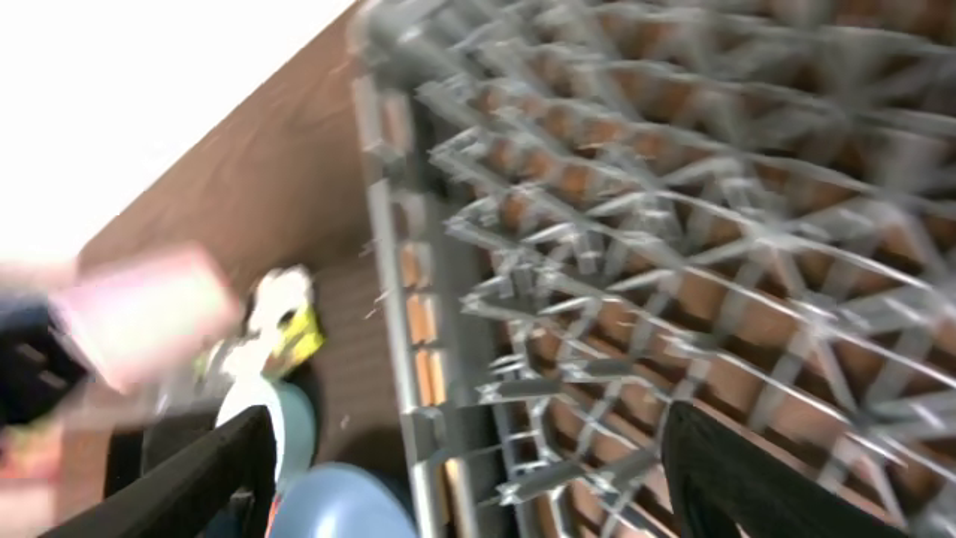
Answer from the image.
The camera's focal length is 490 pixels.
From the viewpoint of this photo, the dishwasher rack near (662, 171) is 0.313 m away.
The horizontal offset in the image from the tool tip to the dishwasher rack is 0.121 m to the right.
